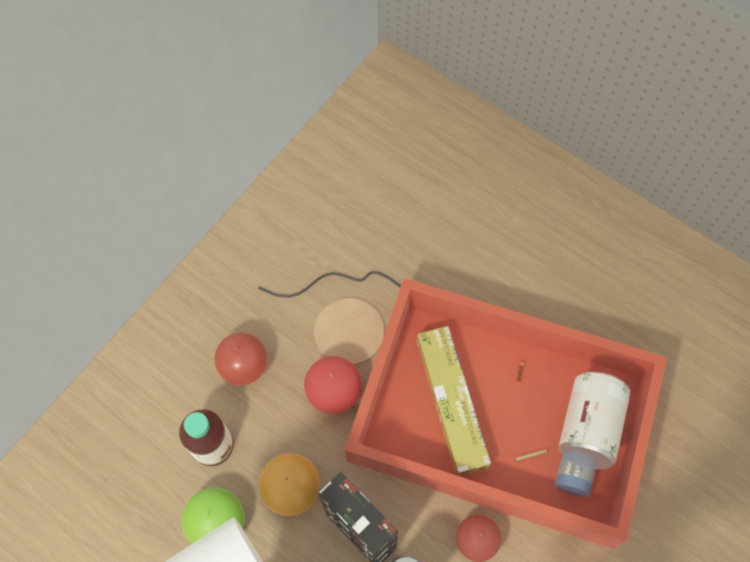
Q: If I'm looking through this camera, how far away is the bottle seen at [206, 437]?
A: Roughly 120 centimetres.
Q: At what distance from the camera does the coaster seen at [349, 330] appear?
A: Its depth is about 137 centimetres.
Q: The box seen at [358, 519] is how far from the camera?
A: The box seen at [358, 519] sits about 109 centimetres away.
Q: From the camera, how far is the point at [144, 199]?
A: Close to 248 centimetres.
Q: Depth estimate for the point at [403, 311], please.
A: 131 centimetres.
